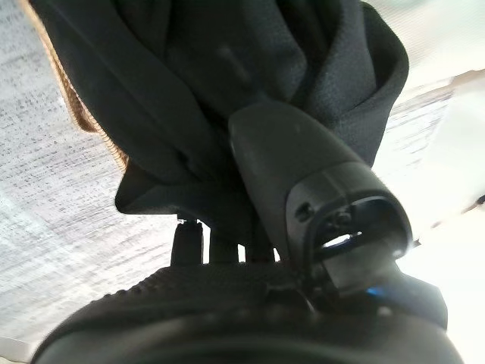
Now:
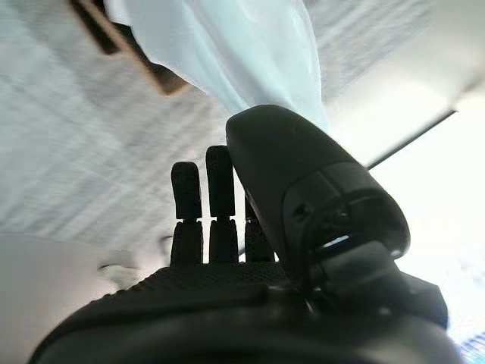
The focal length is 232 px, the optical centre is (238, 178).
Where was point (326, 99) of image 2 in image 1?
hidden
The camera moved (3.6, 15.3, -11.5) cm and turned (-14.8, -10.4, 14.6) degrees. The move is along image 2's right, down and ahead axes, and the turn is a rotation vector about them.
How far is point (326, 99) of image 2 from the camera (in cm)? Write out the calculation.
In image 1: hidden, so can't triangulate
Depth by eye ≈ 122.1 cm
